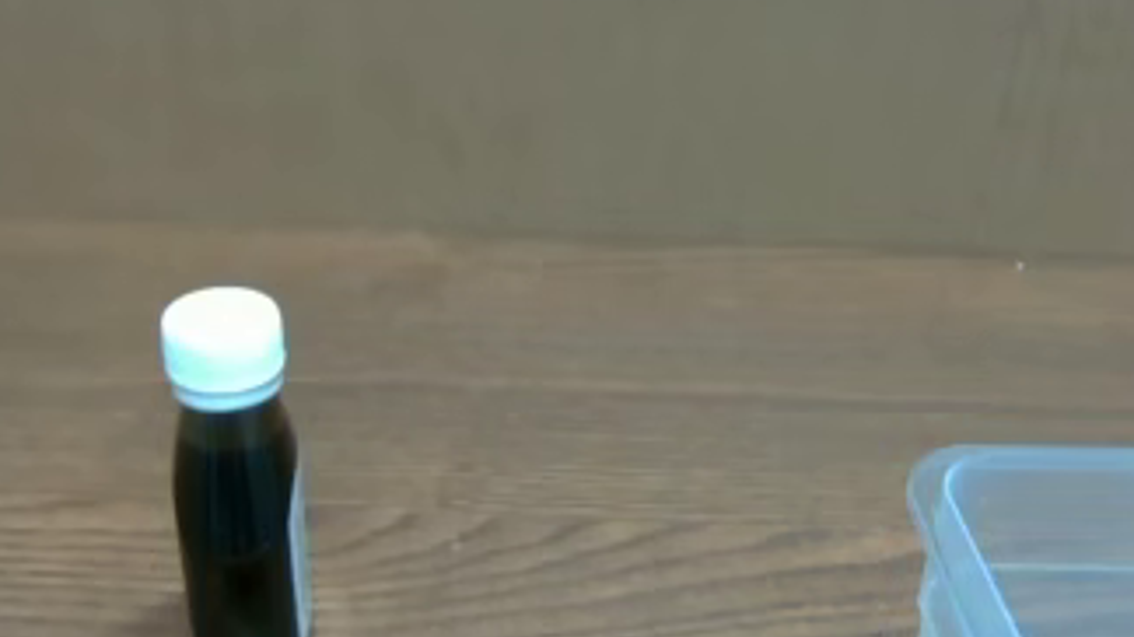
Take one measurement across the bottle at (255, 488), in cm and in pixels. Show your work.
Physical size: about 3.2 cm
Endpoints: (177, 495), (303, 484)
Size in pixels = sqrt((303 - 177)^2 + (495 - 484)^2) = 126 px
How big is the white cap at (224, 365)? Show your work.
Physical size: about 3.3 cm
Endpoints: (224, 288), (224, 411)
Size in pixels = 411 - 288 = 123 px
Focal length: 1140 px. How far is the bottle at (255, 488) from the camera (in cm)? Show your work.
Depth = focal length * physical size / size in pixels = 1140 * 3.2 / 126 = 29.0 cm
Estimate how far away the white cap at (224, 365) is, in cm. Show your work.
Depth = focal length * physical size / size in pixels = 1140 * 3.3 / 123 = 30.6 cm
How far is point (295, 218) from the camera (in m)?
0.62
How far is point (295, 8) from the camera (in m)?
0.56
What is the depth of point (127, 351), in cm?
49.6
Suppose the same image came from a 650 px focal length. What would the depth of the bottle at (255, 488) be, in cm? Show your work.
Depth = focal length * physical size / size in pixels = 650 * 3.2 / 126 = 16.5 cm
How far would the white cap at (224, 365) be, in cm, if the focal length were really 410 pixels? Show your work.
Depth = focal length * physical size / size in pixels = 410 * 3.3 / 123 = 11.0 cm
